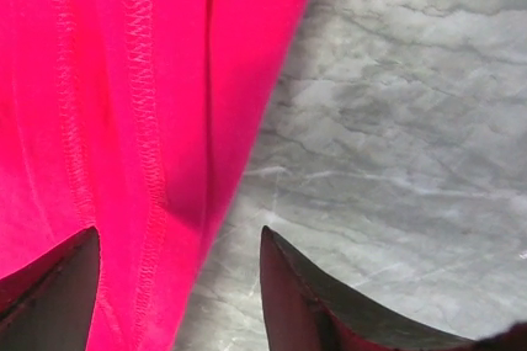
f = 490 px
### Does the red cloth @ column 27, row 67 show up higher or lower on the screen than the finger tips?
higher

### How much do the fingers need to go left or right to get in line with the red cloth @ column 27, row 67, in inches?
left by 1.9

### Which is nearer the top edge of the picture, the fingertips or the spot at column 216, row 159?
the spot at column 216, row 159

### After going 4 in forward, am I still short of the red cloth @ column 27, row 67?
no

